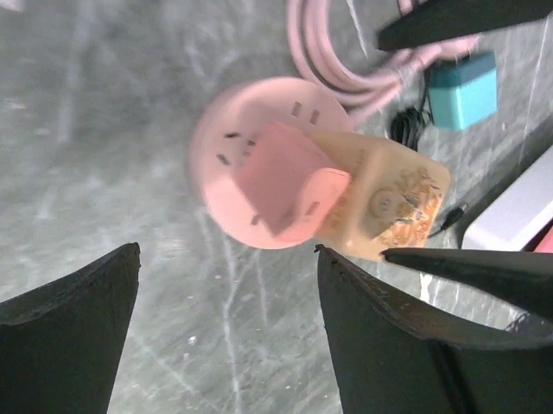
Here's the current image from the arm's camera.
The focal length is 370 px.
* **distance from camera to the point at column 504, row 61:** 31 cm.
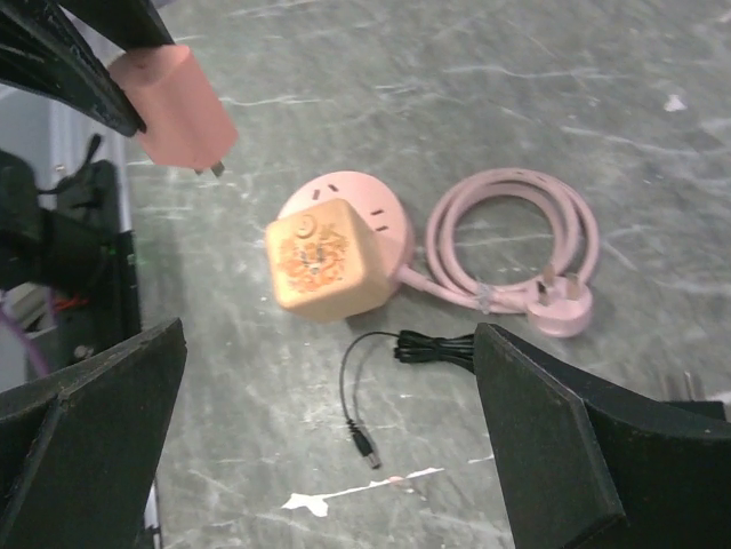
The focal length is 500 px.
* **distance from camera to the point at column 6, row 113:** 56 cm.
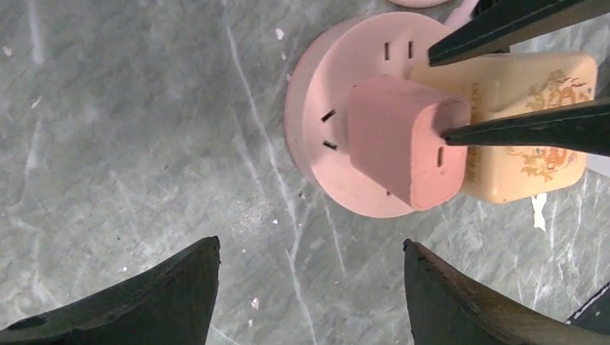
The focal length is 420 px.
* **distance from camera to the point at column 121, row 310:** 8 cm.
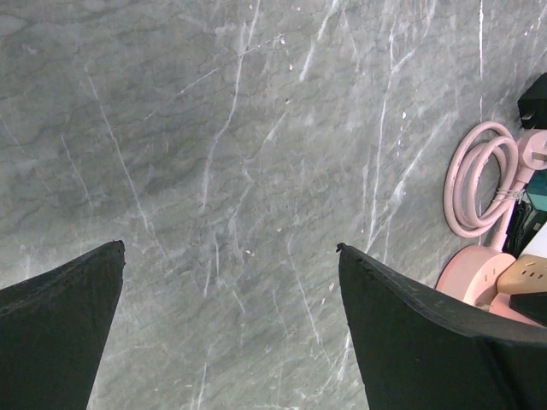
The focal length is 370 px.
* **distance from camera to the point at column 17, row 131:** 16 cm.
